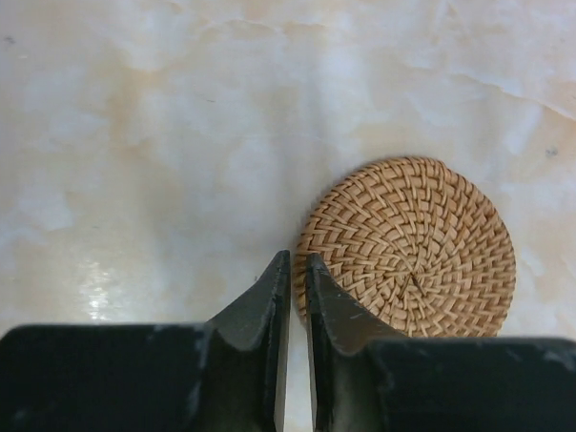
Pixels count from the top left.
Operator: is the spot at pixel 290,233 closer than 10 cm to the camera
(yes/no)
Robot: no
Operator: Please report the distance between the lens and the spot at pixel 569,10. (in cm) A rough figure will do.
Robot: Approximately 16 cm.
Operator: What's the distance to the spot at pixel 541,232 from the camera position, in cm? A rough figure will do.
Robot: Roughly 17 cm from the viewpoint.
Operator: How far into the scene is the spot at pixel 353,16, counting from the camera, in cm? A rough figure will do.
Robot: It's about 15 cm away.
Operator: What's the depth to the spot at pixel 111,13, in cm? A rough figure will do.
Robot: I'd estimate 15 cm.
Operator: distance from camera to the spot at pixel 447,23, in cm? A rough figure will do.
Robot: 16 cm or so.
Operator: what's the real distance the spot at pixel 569,10 to the spot at pixel 389,171
(in cm) A rough figure will do.
Robot: I'd say 11 cm.
